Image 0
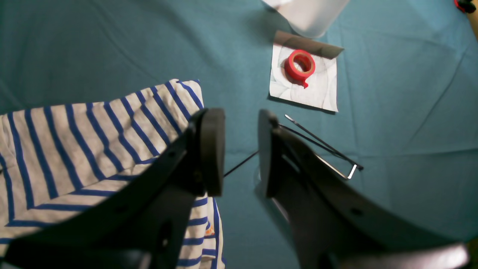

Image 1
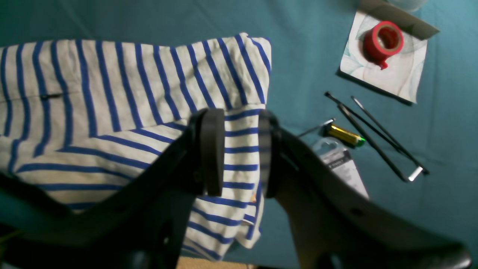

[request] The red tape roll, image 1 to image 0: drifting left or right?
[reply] Left
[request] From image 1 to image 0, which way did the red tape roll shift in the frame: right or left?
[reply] Left
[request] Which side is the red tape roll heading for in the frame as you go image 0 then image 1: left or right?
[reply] Right
